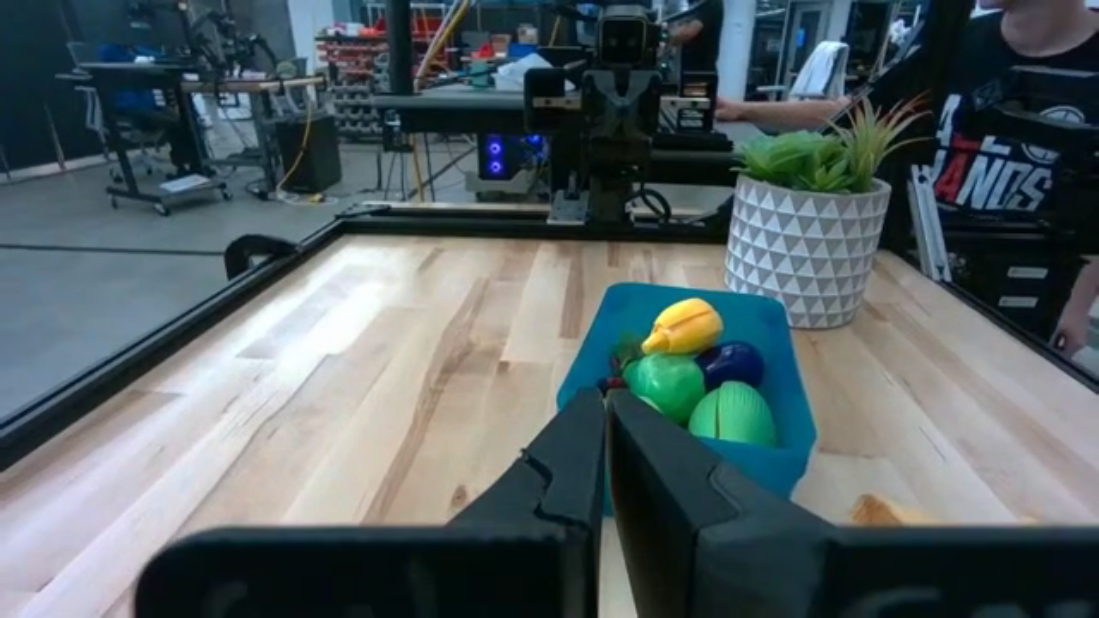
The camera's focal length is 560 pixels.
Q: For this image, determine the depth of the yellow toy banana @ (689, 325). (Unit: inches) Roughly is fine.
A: From the viewpoint of this photo, the yellow toy banana @ (689, 325) is 15 in away.
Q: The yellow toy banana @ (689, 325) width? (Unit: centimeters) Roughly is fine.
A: The real width of the yellow toy banana @ (689, 325) is roughly 5 cm.
